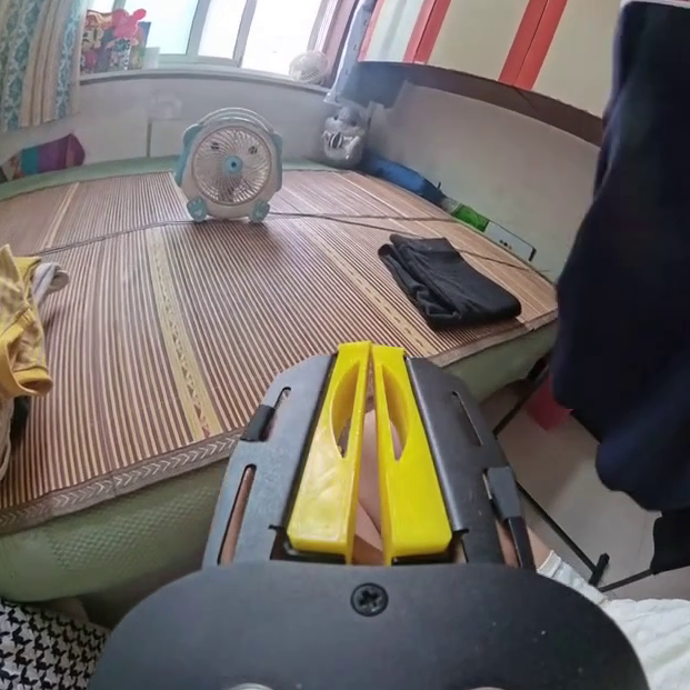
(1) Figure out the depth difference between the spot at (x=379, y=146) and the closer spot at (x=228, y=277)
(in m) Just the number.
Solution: 1.58
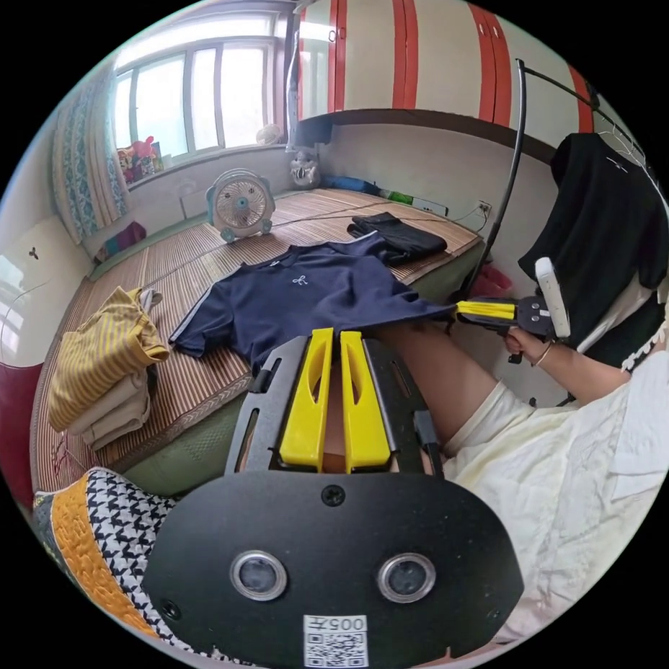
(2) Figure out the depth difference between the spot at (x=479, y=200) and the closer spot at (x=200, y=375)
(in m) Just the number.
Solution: 0.81
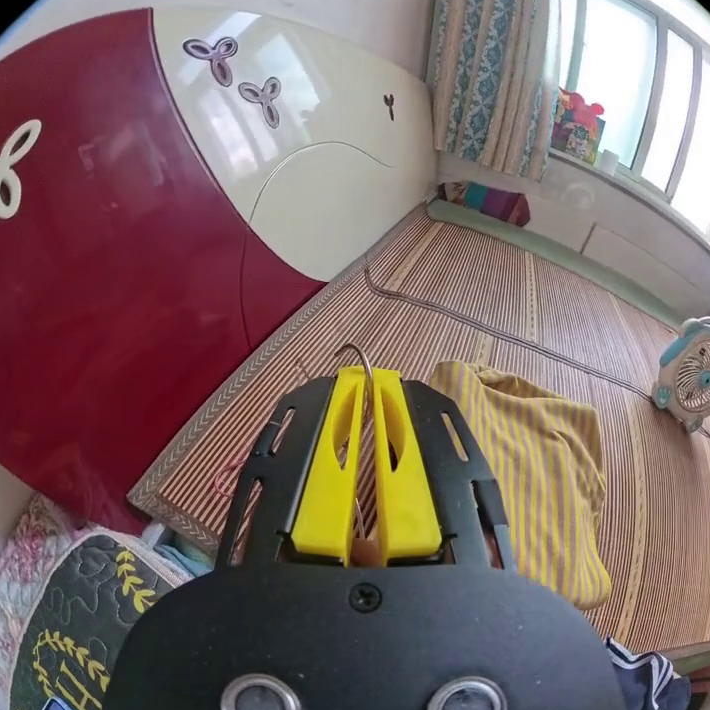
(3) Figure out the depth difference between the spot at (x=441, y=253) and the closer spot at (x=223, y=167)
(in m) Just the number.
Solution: 0.78
